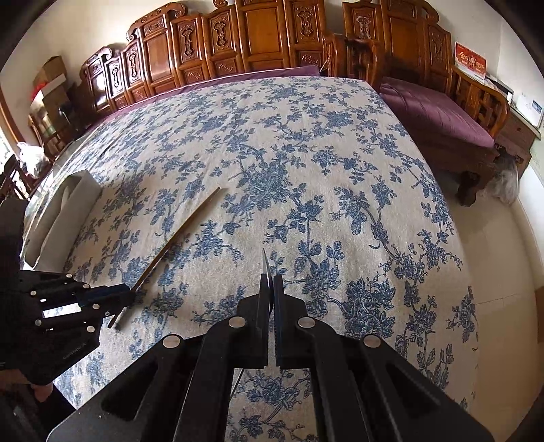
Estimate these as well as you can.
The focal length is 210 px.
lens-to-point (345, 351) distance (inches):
2.7
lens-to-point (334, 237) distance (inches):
7.5
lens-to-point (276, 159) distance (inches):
10.3
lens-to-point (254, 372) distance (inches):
5.2
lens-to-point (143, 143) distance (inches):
14.4
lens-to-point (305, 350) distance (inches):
2.7
